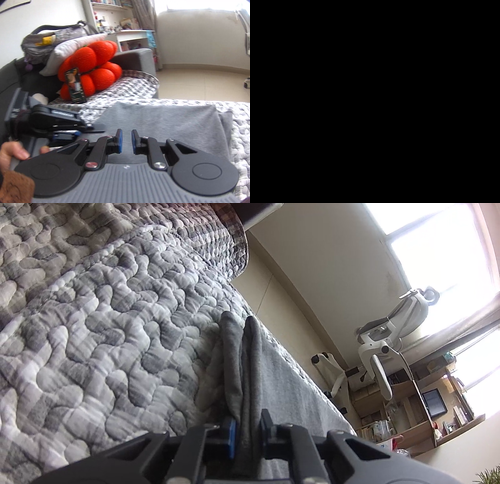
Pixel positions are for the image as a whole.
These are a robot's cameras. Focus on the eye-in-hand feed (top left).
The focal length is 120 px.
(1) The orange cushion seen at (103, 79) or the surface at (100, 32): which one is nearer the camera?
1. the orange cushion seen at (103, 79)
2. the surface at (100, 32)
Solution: 1
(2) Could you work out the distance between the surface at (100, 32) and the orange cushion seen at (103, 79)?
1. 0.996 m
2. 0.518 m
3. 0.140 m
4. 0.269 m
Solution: 1
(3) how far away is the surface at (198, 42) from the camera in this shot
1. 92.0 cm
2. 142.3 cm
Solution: 2
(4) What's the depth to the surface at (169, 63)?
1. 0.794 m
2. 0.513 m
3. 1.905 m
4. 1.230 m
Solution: 3
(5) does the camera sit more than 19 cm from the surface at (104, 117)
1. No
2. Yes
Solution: 2
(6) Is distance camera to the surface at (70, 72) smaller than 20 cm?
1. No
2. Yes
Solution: 1
